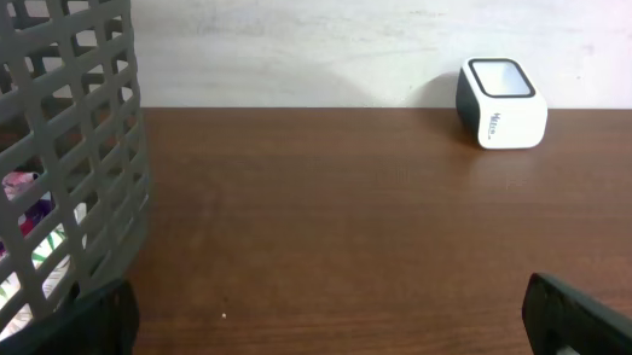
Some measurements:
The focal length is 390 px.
Input: How far up or down in the gripper frame must the TCP shift to be aligned with the grey basket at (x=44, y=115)? (in inches)
Output: 0.2 inches up
Input: Which side would I find the grey basket on relative to my fingers, left or right?
Output: Left
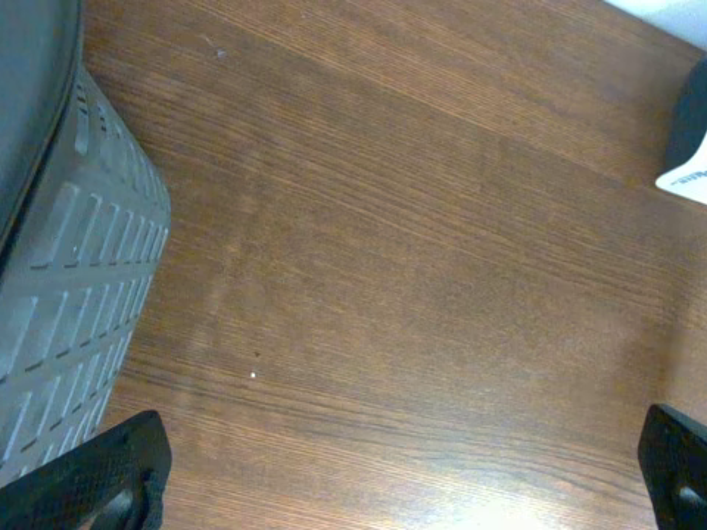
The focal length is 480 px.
Input: Which side would I find the grey basket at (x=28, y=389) on relative to my fingers, left or right?
Output: Left
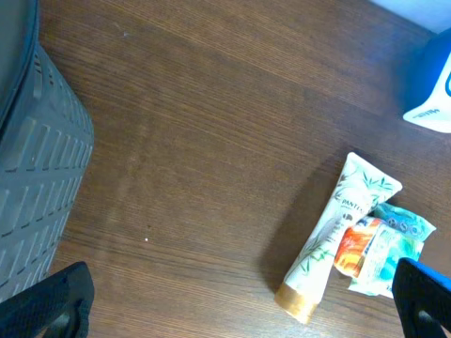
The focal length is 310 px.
Input: Which side would I find the grey basket at (x=7, y=239) on relative to my fingers, left or right?
Output: Left
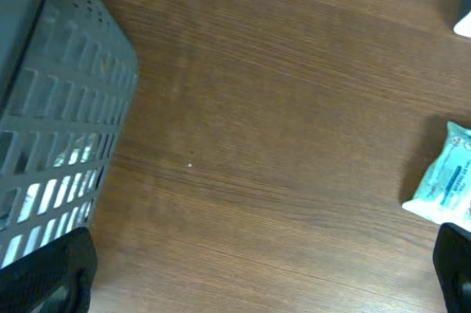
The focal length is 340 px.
Input: Which side would I find the grey basket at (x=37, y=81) on relative to my fingers, left or right?
Output: Left
